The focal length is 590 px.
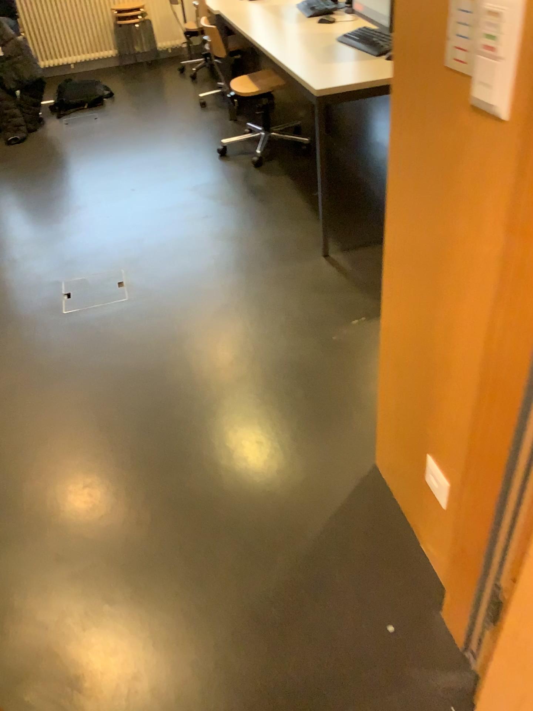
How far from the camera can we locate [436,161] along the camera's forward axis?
38.9 inches

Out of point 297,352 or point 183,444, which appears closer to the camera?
point 183,444

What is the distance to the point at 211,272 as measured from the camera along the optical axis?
272 cm

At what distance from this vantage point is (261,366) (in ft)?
7.07

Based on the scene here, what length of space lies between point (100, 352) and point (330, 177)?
5.98 ft

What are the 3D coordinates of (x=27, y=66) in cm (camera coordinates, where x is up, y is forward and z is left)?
(215, 450, 181)

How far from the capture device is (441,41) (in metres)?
0.90

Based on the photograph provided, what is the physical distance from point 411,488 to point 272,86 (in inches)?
117

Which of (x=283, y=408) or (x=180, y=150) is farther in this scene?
(x=180, y=150)

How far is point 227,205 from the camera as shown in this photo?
129 inches

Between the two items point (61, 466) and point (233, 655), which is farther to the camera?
point (61, 466)

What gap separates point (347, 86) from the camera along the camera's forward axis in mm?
2375

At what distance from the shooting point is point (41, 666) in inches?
54.0

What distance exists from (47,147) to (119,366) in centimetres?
289

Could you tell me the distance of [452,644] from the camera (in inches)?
51.7

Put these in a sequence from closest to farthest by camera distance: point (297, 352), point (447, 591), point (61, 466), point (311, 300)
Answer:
1. point (447, 591)
2. point (61, 466)
3. point (297, 352)
4. point (311, 300)

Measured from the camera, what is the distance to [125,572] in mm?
1542

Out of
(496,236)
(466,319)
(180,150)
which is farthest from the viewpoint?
(180,150)

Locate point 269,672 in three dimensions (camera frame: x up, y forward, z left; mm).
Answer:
(-721, 1312, -9)

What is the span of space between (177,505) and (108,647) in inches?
16.2

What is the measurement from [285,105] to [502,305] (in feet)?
12.7

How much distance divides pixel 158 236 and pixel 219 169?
899mm

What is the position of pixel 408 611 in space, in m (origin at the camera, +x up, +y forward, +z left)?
(-0.62, 1.39, -0.34)
